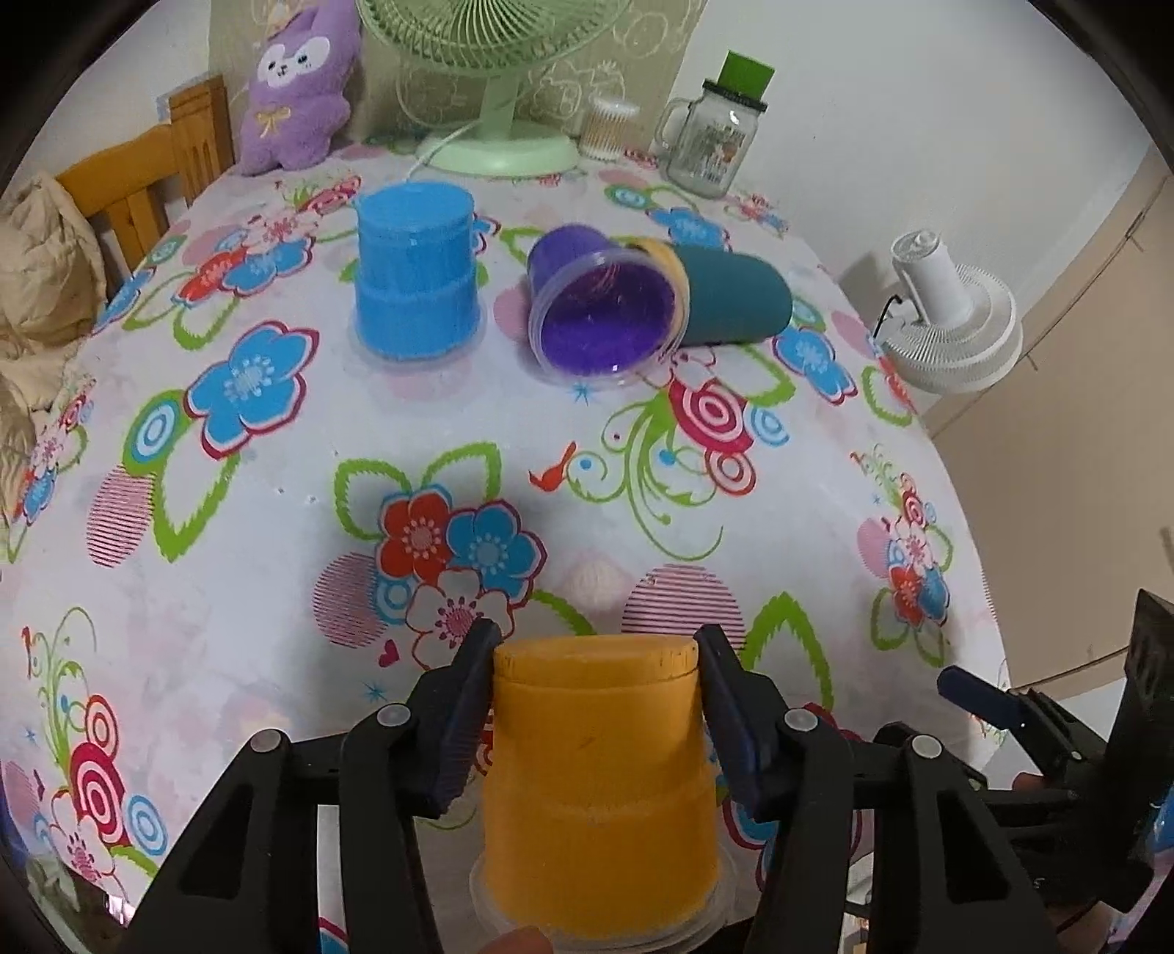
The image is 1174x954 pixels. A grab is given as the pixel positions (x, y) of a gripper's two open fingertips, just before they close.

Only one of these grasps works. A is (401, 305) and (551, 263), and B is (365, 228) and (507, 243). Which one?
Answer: B

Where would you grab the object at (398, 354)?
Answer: [[334, 272], [496, 253]]

